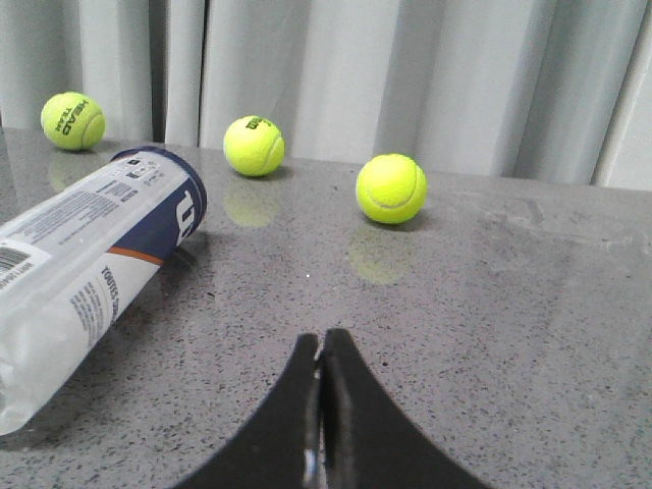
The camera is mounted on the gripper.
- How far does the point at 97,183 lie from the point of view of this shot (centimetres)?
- The distance between the camera and the point at 97,183 comes out to 30.0 cm.
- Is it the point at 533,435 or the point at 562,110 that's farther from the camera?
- Measured from the camera, the farther of the point at 533,435 and the point at 562,110 is the point at 562,110.
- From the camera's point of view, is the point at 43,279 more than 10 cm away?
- Yep
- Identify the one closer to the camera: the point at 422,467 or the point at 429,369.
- Between the point at 429,369 and the point at 422,467, the nearer to the camera turns out to be the point at 422,467.
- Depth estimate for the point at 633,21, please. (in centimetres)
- The point at 633,21 is at a depth of 58.5 cm.
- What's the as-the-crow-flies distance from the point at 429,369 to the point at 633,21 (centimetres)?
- The actual distance between the point at 429,369 and the point at 633,21 is close to 53.2 cm.
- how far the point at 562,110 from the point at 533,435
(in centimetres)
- The Euclidean distance from the point at 562,110 to the point at 533,435 measures 51.3 cm.
